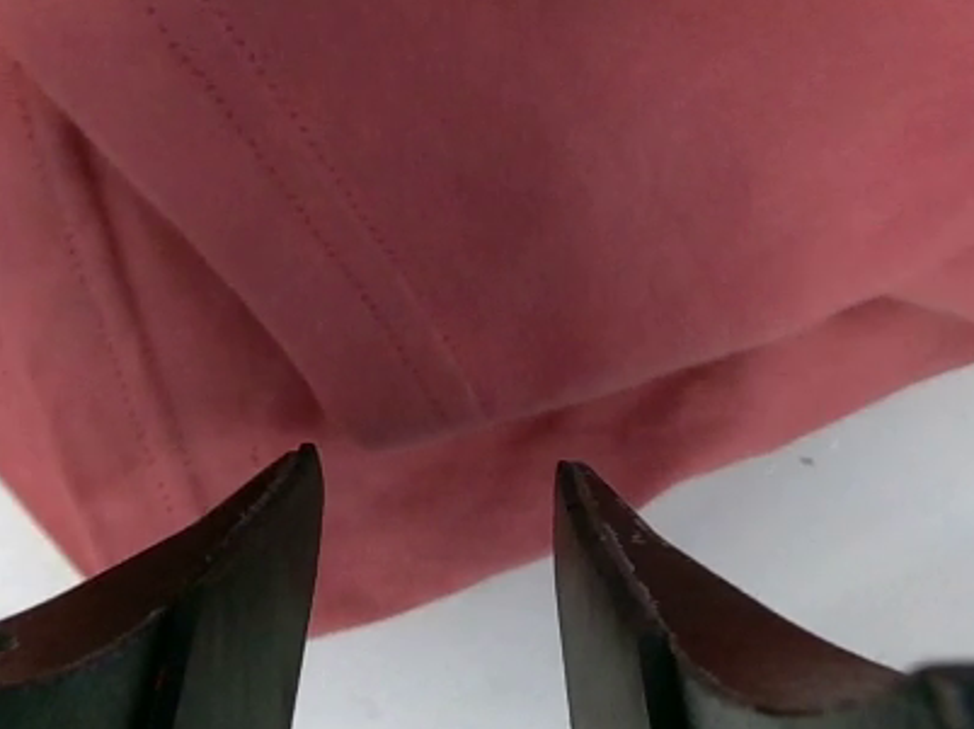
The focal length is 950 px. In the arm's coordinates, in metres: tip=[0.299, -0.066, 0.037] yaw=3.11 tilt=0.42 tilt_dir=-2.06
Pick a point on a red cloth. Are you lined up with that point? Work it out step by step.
Red cloth: at (447, 131)
Going straight down, the gripper lands at: (429, 453)
Error right in the picture ≈ 0.003 m
Error up in the picture ≈ 0.053 m
Picture right, in the arm's axes = (cos(yaw), sin(yaw)) = (cos(3.11), sin(3.11)) = (-1.000, 0.032)
Picture up, in the arm's axes = (-sin(yaw), cos(yaw)) = (-0.032, -1.000)
Move = error right × picture right + error up × picture up = 0.003 × (-1.000, 0.032) + 0.053 × (-0.032, -1.000) = (-0.005, -0.053) m
Target = tip + move = (0.299, -0.066) + (-0.005, -0.053) = (0.294, -0.119) m
Distance to move = √((-0.005)² + (-0.053)²) = 0.053 m
Lined up (within 0.02 m)? 0.053 ≥ 0.02, so no
